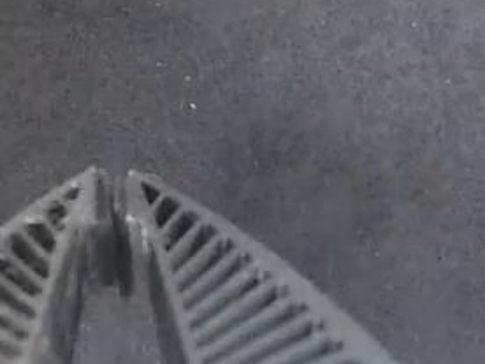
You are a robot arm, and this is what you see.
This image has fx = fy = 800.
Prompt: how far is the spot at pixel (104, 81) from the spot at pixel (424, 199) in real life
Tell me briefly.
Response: ~72 mm

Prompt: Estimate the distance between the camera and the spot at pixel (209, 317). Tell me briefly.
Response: 100 mm or so.

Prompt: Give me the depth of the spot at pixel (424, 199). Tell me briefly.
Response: It's roughly 171 mm from the lens.

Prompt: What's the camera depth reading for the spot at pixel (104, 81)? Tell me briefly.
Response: Around 171 mm.

